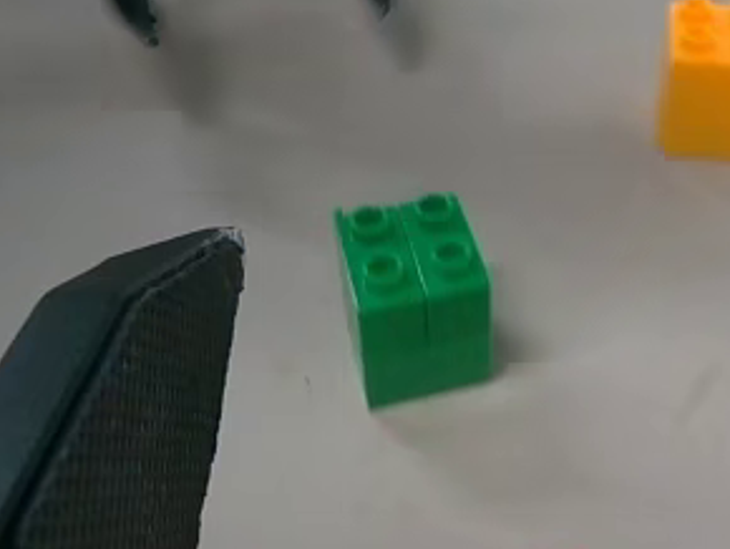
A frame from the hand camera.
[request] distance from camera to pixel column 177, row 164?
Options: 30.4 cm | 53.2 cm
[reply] 30.4 cm
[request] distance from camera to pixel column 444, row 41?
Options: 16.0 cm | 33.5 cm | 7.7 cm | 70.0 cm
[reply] 33.5 cm
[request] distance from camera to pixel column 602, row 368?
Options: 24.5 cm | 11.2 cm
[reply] 24.5 cm
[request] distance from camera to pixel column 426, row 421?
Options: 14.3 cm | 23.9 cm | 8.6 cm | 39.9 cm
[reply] 23.9 cm
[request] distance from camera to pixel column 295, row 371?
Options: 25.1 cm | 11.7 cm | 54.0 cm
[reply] 25.1 cm
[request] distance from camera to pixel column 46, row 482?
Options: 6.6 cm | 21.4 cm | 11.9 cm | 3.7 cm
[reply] 6.6 cm
